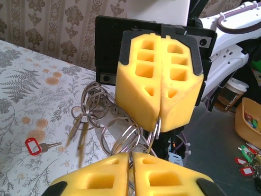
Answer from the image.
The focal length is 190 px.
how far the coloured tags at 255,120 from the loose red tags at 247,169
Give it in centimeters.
Taking depth into account, the coloured tags at 255,120 and the loose red tags at 247,169 are 35.0cm apart.
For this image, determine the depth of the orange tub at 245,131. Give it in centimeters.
The orange tub at 245,131 appears at a camera distance of 68.0cm.
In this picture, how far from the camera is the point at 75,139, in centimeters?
The z-distance from the camera to the point at 75,139 is 46.1cm.
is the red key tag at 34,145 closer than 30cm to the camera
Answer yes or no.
no
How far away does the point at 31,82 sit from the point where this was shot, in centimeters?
The distance from the camera to the point at 31,82 is 55.5cm.
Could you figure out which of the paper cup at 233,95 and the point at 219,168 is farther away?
Between the paper cup at 233,95 and the point at 219,168, the object deeper in the scene is the paper cup at 233,95.
